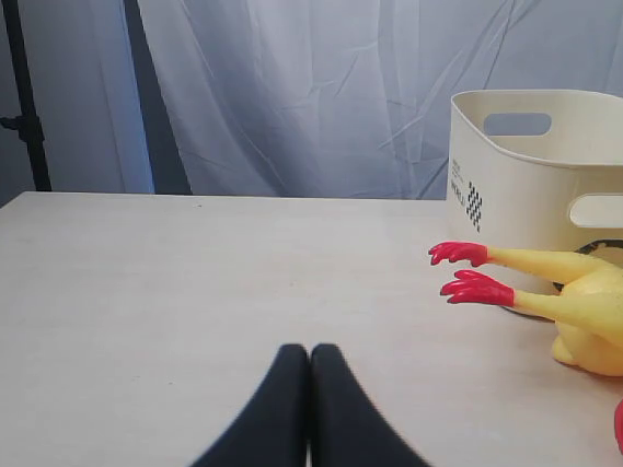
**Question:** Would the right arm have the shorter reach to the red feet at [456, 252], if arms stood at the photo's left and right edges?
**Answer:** yes

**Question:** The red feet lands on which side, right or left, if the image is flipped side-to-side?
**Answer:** left

